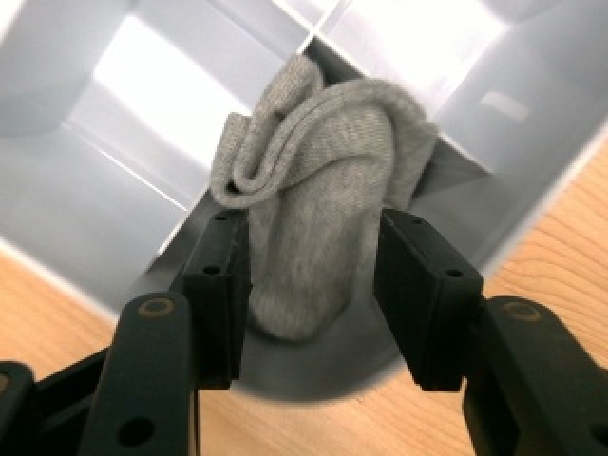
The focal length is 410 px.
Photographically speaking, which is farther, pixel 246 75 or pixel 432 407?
pixel 432 407

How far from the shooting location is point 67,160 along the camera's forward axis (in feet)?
0.452

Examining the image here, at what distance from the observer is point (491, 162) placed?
0.117 m

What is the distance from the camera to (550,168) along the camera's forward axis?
9.5cm

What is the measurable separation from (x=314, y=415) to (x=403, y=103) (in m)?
0.150

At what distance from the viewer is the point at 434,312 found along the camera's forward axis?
7.2 cm

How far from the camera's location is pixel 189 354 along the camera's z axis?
0.183ft

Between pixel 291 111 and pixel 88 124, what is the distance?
0.332 feet

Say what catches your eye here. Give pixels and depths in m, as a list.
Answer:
- rolled grey sock (325,162): 0.093 m

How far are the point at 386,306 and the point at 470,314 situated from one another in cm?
2.1

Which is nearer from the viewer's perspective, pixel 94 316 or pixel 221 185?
pixel 221 185

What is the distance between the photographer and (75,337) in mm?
173

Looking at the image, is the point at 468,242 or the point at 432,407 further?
the point at 432,407

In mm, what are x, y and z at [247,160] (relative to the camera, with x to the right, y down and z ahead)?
(-13, -15, 93)

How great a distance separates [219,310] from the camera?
7.1cm

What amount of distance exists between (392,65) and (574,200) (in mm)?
95

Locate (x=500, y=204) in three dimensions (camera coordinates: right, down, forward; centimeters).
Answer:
(4.7, -0.6, 10.2)

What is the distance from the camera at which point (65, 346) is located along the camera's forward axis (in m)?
0.174
